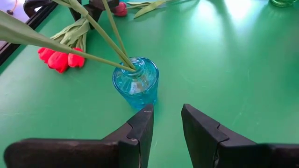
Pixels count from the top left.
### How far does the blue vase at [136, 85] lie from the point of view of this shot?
Depth: 21.9 cm.

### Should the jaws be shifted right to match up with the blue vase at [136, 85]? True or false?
false

